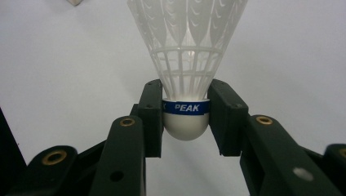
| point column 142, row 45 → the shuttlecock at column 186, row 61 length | 15.6 cm. |
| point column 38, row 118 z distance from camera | 21.3 cm. |
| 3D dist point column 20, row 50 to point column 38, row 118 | 11.7 cm. |
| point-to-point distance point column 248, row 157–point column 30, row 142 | 23.7 cm. |
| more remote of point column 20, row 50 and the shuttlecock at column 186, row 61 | Point column 20, row 50. |
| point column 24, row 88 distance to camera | 23.1 cm. |
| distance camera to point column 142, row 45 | 22.5 cm. |
